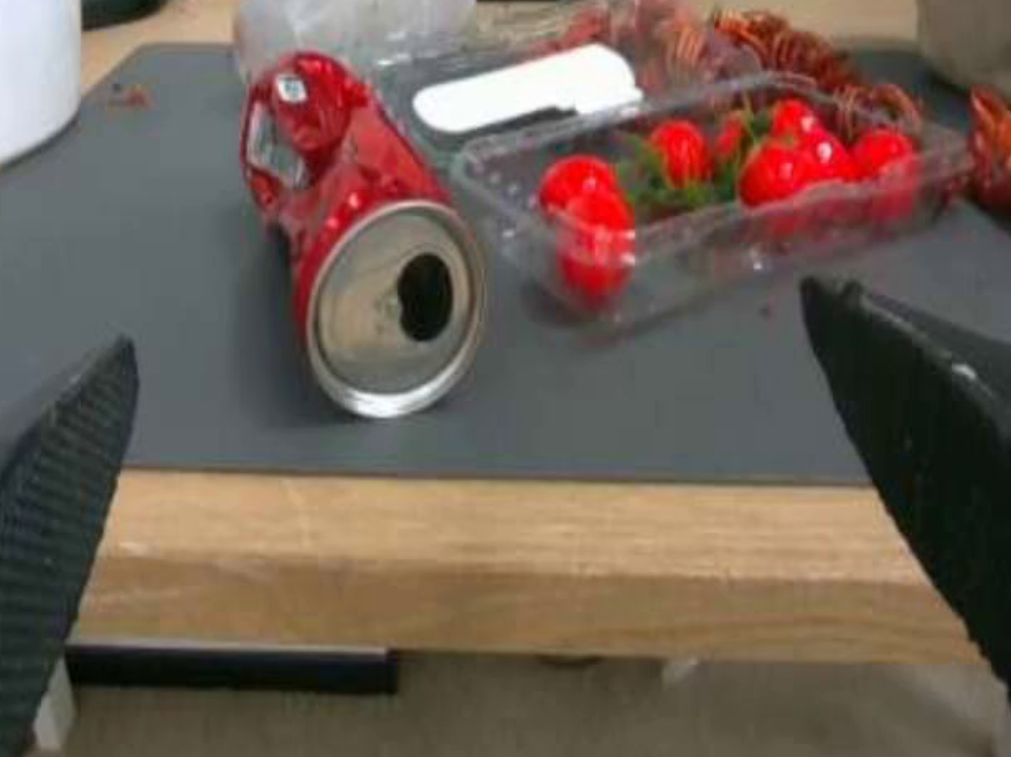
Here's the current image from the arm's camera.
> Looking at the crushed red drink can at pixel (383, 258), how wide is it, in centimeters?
4.6 cm.
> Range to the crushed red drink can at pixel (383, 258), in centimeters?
22.3 cm.
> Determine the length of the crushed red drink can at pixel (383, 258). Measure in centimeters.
13.2 cm.
